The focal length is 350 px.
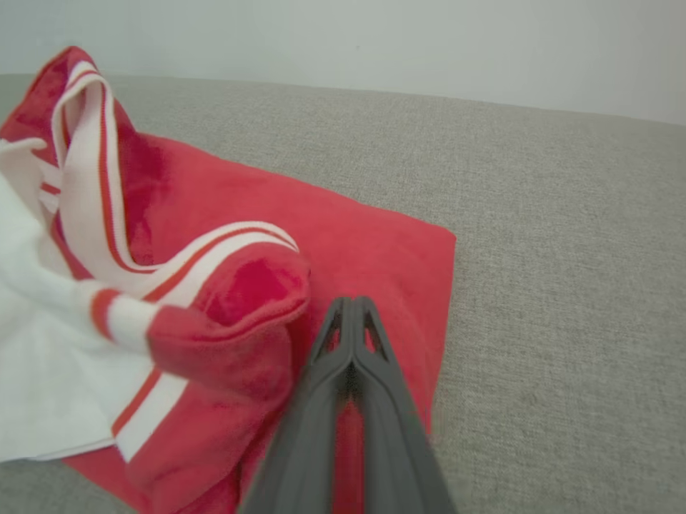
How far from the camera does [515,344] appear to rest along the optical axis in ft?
0.51

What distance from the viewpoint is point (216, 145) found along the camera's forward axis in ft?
0.88

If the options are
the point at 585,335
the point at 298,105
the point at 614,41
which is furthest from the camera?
the point at 614,41

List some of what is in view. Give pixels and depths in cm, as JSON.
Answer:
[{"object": "red-and-white garment", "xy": [364, 243], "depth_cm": 17.1}]

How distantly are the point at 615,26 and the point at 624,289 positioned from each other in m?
0.42

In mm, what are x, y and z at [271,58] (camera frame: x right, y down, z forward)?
(-110, -308, 540)

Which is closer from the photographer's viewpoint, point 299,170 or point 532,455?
point 532,455

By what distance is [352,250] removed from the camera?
167mm

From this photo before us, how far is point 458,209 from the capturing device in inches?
8.41

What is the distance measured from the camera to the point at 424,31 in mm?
461

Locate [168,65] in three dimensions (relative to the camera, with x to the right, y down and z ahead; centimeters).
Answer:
(-29.3, -32.5, 59.2)

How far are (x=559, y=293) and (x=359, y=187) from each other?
0.13 metres

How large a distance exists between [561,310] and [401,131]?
184 millimetres

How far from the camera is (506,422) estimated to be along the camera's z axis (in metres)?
0.14

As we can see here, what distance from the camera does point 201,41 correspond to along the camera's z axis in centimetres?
54.8

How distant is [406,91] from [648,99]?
12.98 inches

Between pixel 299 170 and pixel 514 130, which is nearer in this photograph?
pixel 299 170

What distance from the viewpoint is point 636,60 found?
1.368 ft
